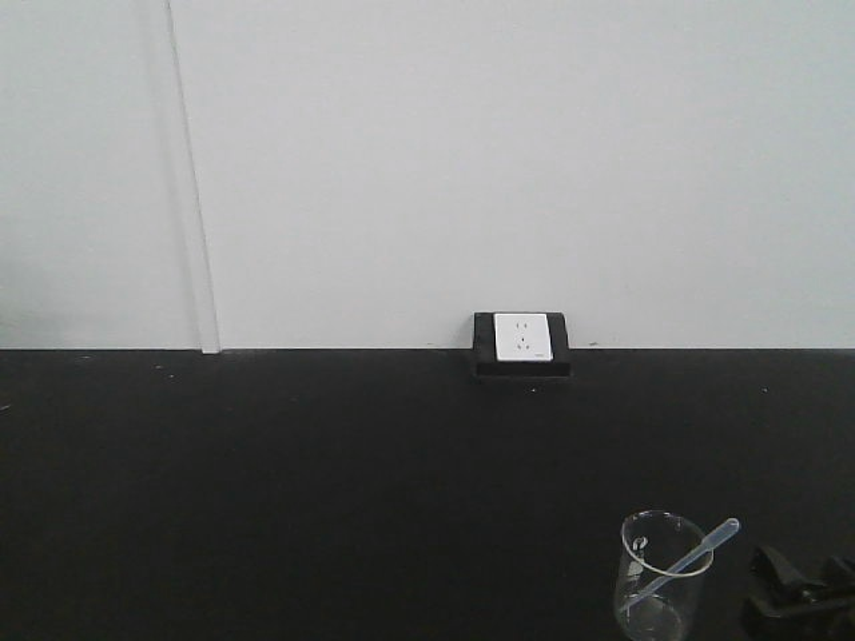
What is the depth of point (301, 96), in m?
0.937
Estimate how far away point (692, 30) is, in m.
0.905
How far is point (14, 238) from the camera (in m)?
1.017
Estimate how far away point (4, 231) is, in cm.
101.2
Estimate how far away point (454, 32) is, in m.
0.903
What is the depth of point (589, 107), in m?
0.948
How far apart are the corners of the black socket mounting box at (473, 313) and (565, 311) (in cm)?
15.0
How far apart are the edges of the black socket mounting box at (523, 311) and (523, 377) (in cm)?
11.1
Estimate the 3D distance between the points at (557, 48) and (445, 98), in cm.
16.8
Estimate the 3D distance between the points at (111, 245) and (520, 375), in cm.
67.2
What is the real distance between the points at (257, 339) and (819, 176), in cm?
91.4
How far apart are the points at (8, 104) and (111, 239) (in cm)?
22.6
